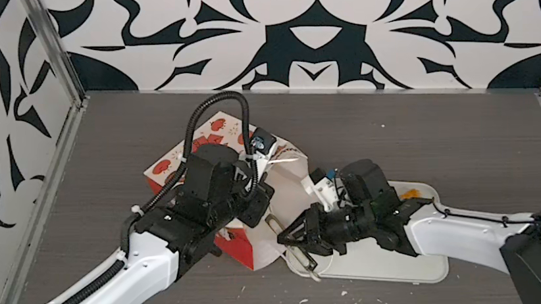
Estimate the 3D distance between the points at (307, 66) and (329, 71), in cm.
5.6
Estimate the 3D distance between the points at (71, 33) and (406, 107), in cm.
82.1
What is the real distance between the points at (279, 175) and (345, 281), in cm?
25.0
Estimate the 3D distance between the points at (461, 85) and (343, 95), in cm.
30.1
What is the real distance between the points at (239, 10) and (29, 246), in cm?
66.8
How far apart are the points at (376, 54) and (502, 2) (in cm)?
29.5
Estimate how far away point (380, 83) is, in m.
1.274
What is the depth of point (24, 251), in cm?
101.6
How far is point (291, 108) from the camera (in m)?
1.265
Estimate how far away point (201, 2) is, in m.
1.088
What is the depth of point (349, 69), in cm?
122.5
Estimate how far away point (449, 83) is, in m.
1.264
